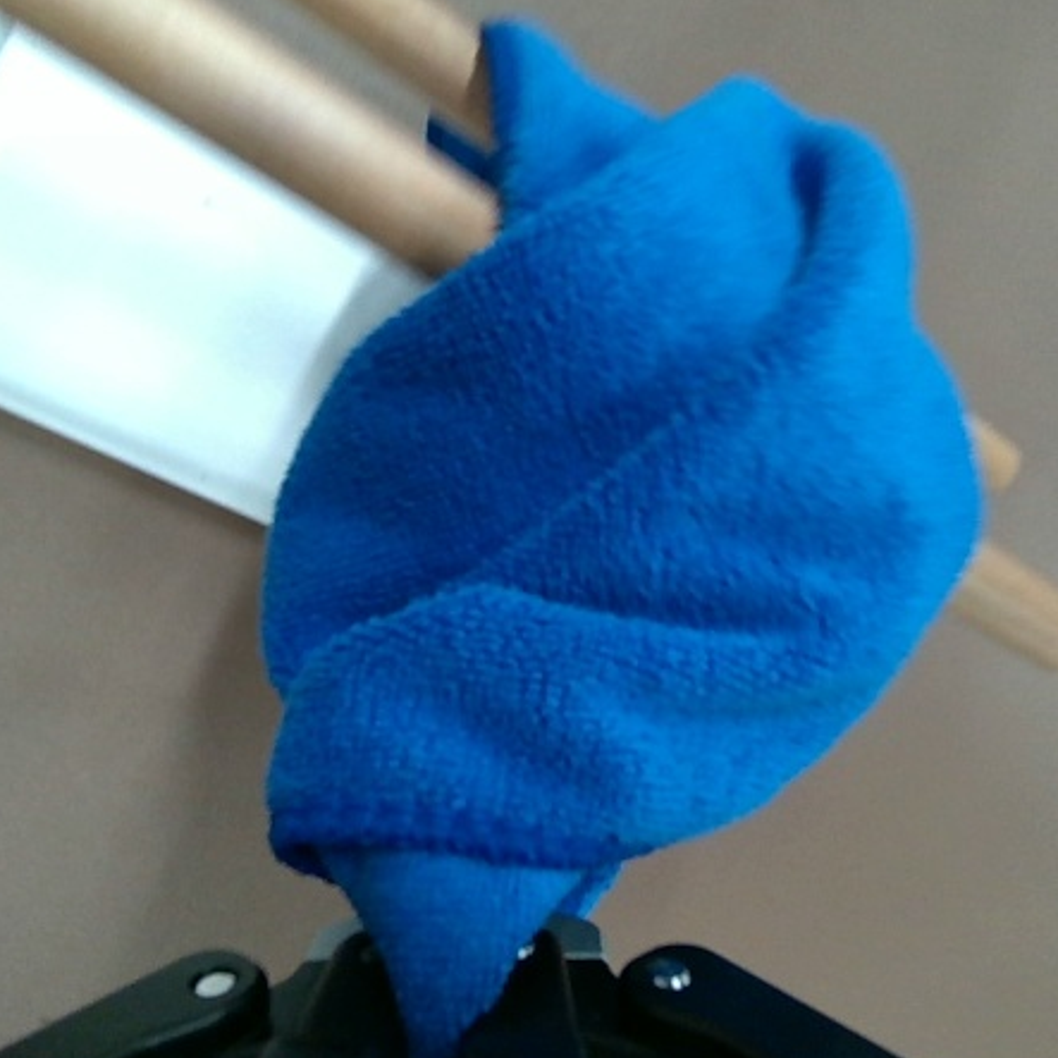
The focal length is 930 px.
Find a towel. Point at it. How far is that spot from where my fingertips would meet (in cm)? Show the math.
Where the fingertips would meet: pixel (472, 876), depth ≈ 16.4 cm
Towel: pixel (626, 517), depth ≈ 10.0 cm
Forward = object depth - fingertip depth = 10.0 - 16.4 = -6.4 cm
Right of the fingertips ≈ 2.1 cm
Down from the fingertips ≈ -6.3 cm
Distance = sqrt(forward^2 + right^2 + down^2) = sqrt((-6.4)^2 + 2.1^2 + (-6.3)^2) = 9.2 cm
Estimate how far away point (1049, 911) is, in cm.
35.7
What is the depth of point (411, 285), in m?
0.256
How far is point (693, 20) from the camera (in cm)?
30.5
